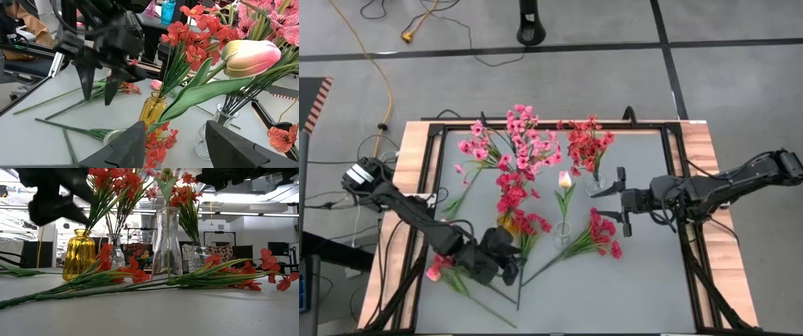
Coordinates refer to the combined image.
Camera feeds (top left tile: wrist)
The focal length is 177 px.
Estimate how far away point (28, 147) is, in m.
0.34
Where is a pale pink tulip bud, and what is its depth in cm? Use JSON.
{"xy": [249, 57], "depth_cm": 13.8}
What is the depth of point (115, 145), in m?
0.07
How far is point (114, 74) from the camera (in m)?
0.36
